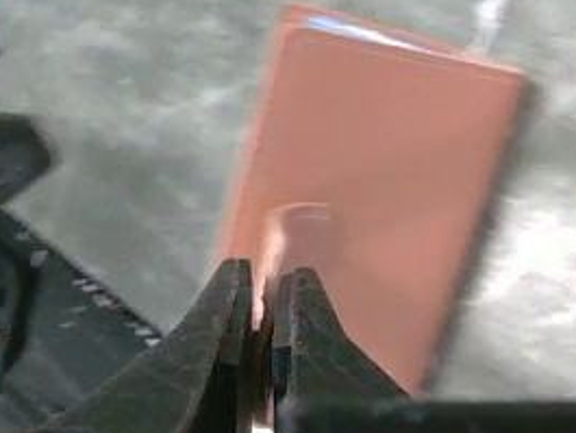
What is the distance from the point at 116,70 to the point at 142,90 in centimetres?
1.5

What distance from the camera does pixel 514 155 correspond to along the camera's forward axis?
235mm

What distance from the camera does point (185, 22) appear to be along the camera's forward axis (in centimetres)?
29.6

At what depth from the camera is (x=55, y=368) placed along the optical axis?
0.36 m

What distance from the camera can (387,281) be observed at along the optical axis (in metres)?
0.26

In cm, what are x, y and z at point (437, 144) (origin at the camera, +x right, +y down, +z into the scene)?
(4.2, -2.0, 24.0)

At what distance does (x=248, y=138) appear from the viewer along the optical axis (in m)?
0.28

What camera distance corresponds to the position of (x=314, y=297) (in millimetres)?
128

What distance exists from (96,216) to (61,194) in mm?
21

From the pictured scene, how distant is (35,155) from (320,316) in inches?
3.60

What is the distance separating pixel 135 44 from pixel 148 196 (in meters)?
0.06

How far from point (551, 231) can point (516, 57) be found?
4.9cm

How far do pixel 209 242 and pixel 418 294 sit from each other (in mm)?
87

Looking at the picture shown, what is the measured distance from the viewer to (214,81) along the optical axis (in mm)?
293

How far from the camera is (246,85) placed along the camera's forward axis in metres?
0.28

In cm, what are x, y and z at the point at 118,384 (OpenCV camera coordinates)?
(-1.9, 1.8, 9.6)

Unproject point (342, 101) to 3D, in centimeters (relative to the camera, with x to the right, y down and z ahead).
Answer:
(1.6, -3.5, 25.5)

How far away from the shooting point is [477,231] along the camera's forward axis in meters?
0.24
